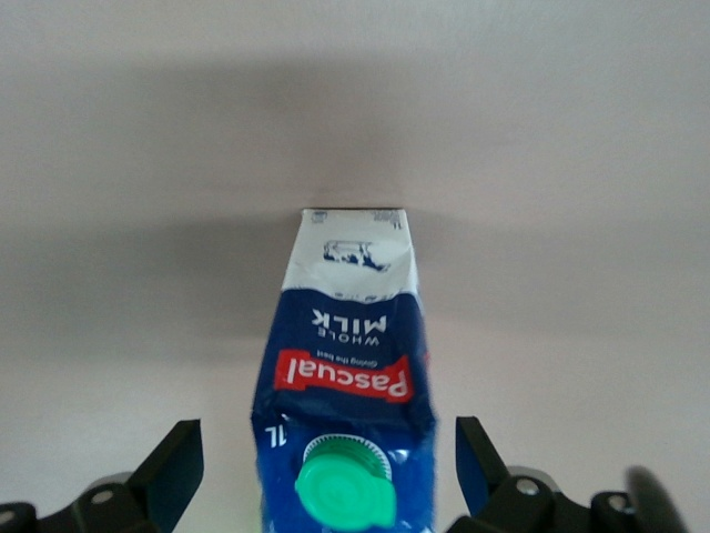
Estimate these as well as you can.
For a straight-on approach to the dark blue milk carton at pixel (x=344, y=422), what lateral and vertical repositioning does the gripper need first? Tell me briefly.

Shift it 0.6 cm right and 0.2 cm up.

